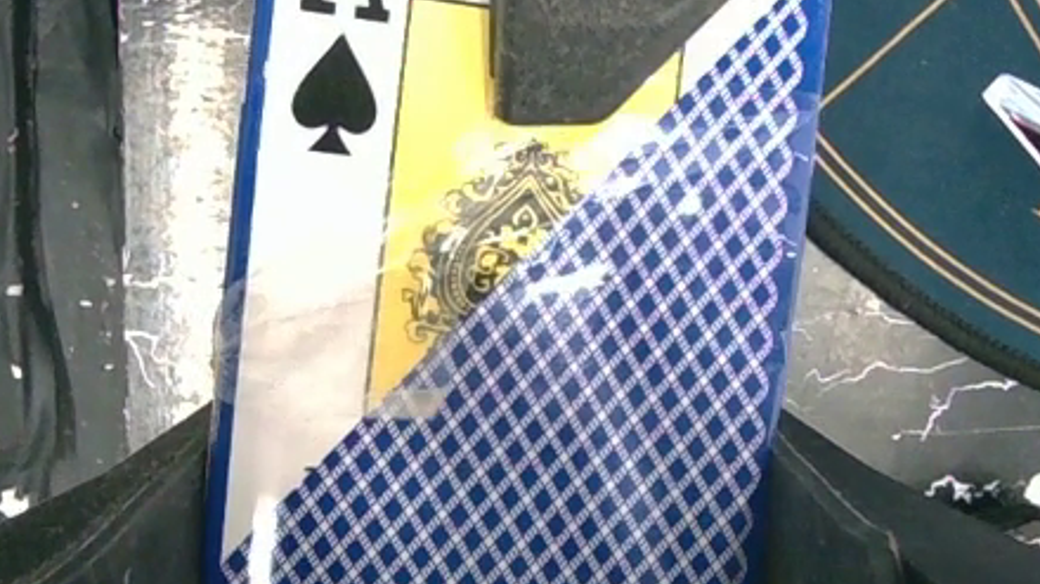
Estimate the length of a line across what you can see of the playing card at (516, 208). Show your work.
Actual size ≈ 6.3 cm
Edge pixels: (240, 179), (800, 238)
Apparent size = √((800 − 240)² + (238 − 179)²) = 563 px
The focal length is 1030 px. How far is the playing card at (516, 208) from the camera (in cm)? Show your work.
Depth = focal length × actual size / apparent size = 1030 × 6.3 / 563 = 11.5 cm
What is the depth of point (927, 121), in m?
0.325
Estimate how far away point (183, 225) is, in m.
0.319
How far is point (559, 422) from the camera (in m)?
0.116
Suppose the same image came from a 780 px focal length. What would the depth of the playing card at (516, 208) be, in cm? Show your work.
Depth = focal length × actual size / apparent size = 780 × 6.3 / 563 = 8.7 cm
